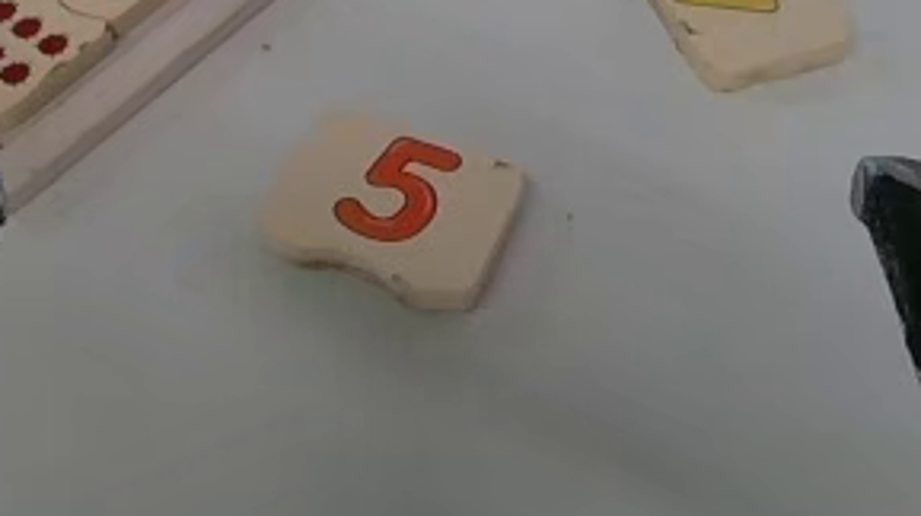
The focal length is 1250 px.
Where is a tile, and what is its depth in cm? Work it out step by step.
Position in the image: (377, 202)
Endpoints: (281, 169), (499, 249)
Span in pixels = √((499 − 281)² + (249 − 169)²) = 232 px
True span ≈ 3.7 cm
Distance = focal length × true span / span in pixels = 1250 × 3.7 / 232 = 19.9 cm
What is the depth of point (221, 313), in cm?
18.1
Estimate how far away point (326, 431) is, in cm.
16.8
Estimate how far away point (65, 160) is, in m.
0.202
